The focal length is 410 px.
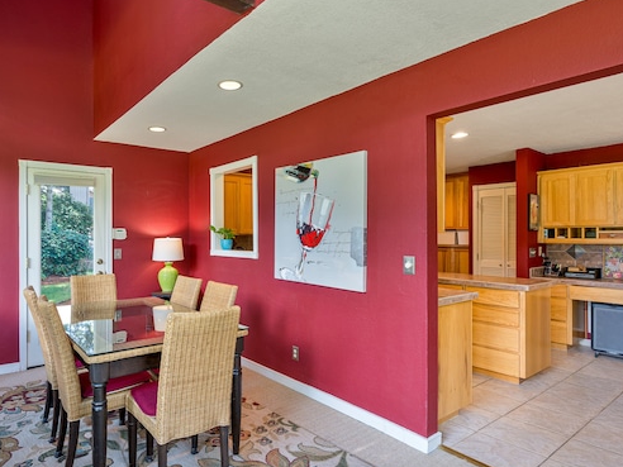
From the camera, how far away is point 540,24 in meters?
2.07

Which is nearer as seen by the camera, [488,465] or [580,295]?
[488,465]

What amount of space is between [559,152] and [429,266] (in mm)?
3940

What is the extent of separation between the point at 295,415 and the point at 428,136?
7.05 feet

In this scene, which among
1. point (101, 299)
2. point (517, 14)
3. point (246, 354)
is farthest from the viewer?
point (246, 354)

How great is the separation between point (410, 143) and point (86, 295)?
292cm

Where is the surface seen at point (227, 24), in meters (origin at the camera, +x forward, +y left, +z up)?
(2.04, 0.43, 1.06)

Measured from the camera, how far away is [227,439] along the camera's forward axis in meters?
2.06

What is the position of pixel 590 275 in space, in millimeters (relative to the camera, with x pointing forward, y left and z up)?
(5045, -3221, -488)

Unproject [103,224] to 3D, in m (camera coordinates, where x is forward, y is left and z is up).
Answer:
(4.35, 2.32, 0.10)

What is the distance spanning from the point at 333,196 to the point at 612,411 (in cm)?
260

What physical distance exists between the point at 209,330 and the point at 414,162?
5.30 ft

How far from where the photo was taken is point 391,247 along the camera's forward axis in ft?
9.02

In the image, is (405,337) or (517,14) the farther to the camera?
(405,337)

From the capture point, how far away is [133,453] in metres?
2.17

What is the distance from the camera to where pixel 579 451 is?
2604mm

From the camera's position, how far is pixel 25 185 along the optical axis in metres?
3.83

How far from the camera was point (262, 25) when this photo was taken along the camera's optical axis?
6.61 feet

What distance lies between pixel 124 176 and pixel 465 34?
372 centimetres

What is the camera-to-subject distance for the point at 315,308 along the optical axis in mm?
3321

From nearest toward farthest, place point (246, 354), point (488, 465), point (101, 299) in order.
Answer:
point (488, 465)
point (101, 299)
point (246, 354)

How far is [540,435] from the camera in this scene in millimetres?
2790
